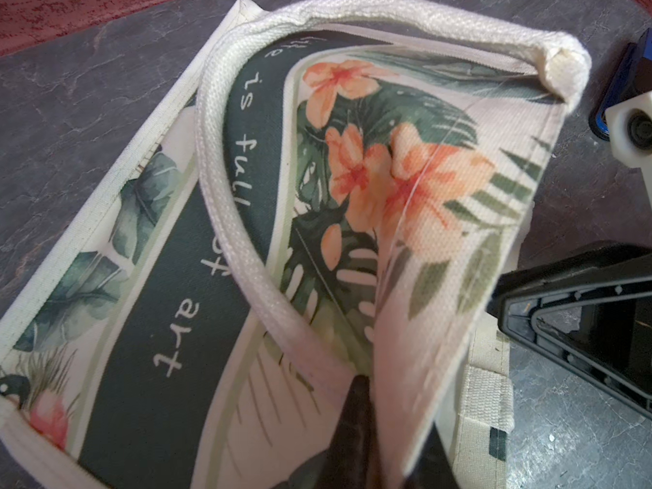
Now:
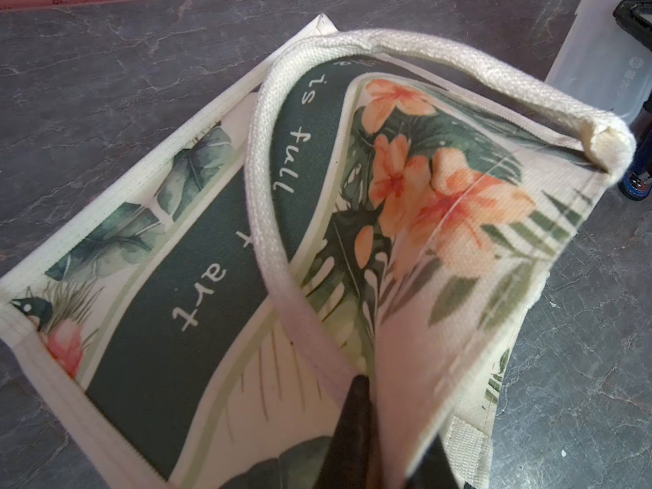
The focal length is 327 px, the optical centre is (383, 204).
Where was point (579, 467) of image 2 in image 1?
[570, 450]
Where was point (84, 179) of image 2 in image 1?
[14, 240]
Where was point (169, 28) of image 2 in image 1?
[85, 63]
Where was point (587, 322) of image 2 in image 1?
hidden
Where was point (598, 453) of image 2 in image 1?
[591, 431]
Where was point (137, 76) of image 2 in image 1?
[57, 121]
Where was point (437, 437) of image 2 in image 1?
on the gripper
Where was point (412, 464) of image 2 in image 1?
on the gripper
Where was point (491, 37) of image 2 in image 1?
out of view
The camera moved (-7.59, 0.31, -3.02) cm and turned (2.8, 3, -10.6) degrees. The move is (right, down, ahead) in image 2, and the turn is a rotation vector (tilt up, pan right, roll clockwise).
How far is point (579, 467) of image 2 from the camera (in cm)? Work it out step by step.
In image 1: (570, 450)
Lens distortion: small, but non-square pixels can throw off triangulation
Depth by eye ~ 29.6 cm
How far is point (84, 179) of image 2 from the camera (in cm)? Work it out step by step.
In image 1: (14, 240)
Lens distortion: small
Without the rotation = (14, 240) rotated by (-2.8, -3, 10.6) degrees = (-30, 184)
Shift in x = -30 - 84 = -114 px
Pixels from centre = -30 - 383 = -413 px
Depth = (focal length * move right - pixels from centre * move ahead) / shift = (327 * (-7.59) - (-413) * (-3.02)) / (-114) = (-2481.93 - 1247.26) / (-114) = -3729.19 / (-114) = 32.7 cm
